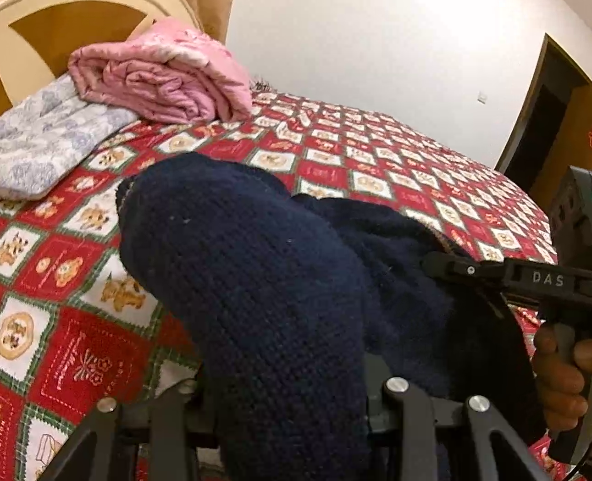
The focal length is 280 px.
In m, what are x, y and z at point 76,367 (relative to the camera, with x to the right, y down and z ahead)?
(-0.162, 0.090, 0.142)

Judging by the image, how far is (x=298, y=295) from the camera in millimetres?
73

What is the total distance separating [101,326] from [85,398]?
6.1cm

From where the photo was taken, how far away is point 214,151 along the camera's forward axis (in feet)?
1.533

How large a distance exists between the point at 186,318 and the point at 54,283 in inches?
8.86

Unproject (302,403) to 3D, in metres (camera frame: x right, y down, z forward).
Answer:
(0.002, 0.041, 0.061)

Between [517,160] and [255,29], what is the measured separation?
3921 mm

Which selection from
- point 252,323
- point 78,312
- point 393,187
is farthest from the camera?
point 393,187

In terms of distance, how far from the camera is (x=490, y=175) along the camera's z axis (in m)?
1.082

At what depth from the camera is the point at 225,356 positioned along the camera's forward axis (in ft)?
0.217

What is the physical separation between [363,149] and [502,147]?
84.01 inches

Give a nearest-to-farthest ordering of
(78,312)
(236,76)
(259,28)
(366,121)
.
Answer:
(78,312), (236,76), (366,121), (259,28)

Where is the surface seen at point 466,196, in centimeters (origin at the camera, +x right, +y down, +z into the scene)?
(47.4, -13.2, 66.9)

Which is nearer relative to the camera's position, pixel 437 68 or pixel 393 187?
pixel 393 187

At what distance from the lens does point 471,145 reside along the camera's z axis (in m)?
1.922

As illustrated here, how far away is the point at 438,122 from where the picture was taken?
1.833 m

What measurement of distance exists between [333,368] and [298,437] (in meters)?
0.021

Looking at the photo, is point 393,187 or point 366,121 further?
point 366,121

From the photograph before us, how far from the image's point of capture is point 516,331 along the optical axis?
0.441ft

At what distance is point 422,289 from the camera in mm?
169

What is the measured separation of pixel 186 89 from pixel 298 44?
1.348 m

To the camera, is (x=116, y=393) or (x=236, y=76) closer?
(x=116, y=393)

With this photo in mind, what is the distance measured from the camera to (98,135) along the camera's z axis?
0.409 metres
